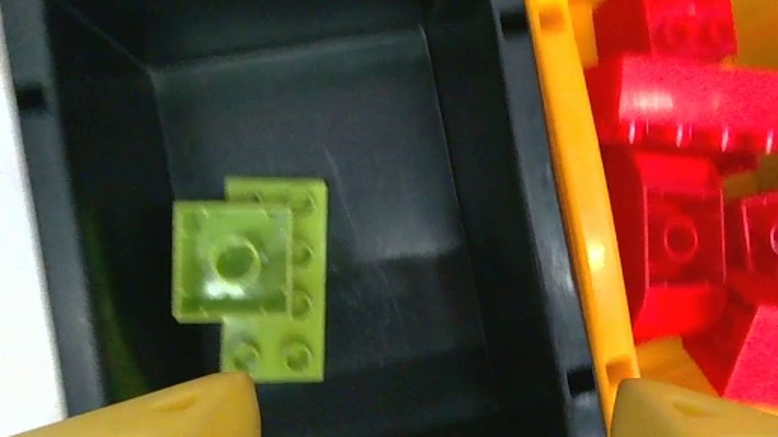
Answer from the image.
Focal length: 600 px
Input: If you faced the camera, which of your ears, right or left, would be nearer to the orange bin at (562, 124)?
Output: left
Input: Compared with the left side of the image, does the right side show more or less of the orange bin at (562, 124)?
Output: more
